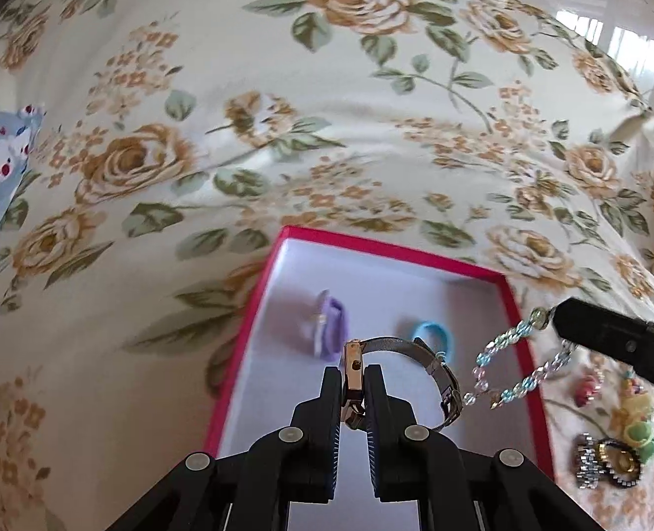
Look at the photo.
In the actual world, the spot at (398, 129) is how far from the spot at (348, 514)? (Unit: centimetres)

Approximately 52.5 cm.

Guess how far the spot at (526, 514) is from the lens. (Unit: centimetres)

Somewhere near 3.8 cm.

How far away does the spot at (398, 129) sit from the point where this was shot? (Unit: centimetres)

About 48.1 cm.

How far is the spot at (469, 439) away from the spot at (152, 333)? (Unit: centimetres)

Just about 26.1 cm.

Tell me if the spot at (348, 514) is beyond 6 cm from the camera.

yes

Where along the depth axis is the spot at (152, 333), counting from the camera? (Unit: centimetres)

Looks like 21.8 cm.

